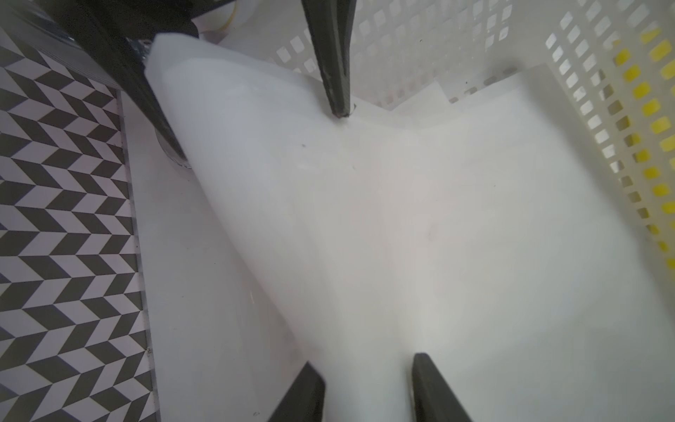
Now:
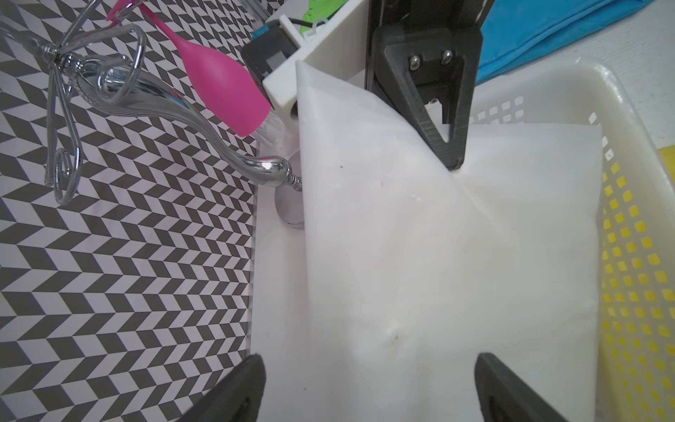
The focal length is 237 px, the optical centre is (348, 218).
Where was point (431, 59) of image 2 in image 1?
moved
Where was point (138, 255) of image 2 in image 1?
out of view
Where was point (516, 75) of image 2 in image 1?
out of view
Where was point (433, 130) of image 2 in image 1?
moved
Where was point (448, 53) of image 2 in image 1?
out of view
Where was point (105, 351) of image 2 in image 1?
out of view
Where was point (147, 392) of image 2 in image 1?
out of view
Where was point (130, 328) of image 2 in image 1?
out of view
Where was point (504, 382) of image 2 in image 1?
on the gripper
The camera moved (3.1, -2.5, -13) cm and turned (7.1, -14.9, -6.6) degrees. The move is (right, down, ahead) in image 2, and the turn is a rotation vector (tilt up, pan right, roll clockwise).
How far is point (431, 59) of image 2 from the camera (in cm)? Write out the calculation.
In image 1: it moved, so can't triangulate
Depth by eye: about 13.7 cm
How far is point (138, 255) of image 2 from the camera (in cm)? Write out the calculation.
In image 1: out of view, so can't triangulate
Depth by eye: about 35.4 cm
